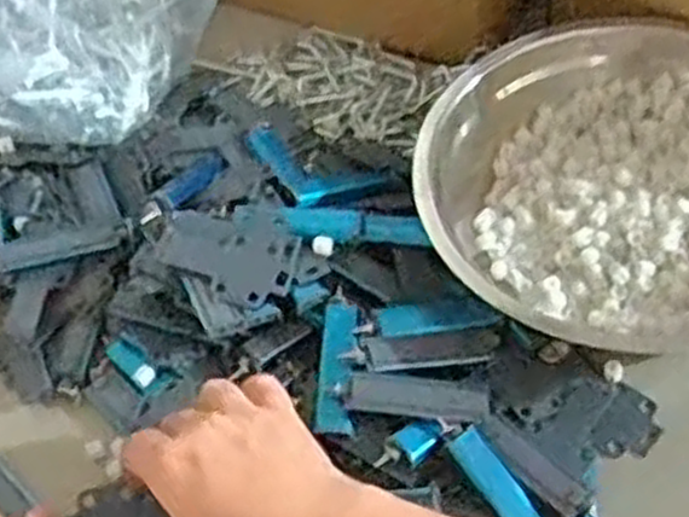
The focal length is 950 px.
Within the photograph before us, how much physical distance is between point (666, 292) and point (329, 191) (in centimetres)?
21.3

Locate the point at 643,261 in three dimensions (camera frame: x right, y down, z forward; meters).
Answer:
(0.178, 0.001, 0.554)

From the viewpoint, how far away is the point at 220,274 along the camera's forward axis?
552 mm

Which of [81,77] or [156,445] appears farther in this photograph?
[81,77]

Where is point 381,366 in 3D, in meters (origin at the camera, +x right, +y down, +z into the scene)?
(0.020, 0.059, 0.513)

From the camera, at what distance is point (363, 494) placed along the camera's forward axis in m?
0.432

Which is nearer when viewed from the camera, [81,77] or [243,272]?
[243,272]

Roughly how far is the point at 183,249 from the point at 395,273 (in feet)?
0.403

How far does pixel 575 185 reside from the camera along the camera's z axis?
0.600m

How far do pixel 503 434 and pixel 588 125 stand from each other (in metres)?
0.242

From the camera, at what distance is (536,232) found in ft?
1.943

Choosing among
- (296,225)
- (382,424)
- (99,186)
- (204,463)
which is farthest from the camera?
(99,186)

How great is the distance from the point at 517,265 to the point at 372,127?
155 millimetres

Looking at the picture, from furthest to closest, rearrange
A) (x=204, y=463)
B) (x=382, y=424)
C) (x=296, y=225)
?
(x=296, y=225) → (x=382, y=424) → (x=204, y=463)

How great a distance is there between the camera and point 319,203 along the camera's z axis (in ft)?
1.945

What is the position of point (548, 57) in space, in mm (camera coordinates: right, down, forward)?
(133, -130, 623)

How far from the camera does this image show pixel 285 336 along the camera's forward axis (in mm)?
550

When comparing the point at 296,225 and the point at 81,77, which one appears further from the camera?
the point at 81,77

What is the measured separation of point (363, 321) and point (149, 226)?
14.7 centimetres

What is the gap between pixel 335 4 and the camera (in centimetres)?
73.4

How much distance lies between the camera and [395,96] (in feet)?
2.222

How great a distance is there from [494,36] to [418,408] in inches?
12.17

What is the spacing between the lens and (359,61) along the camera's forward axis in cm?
71.2
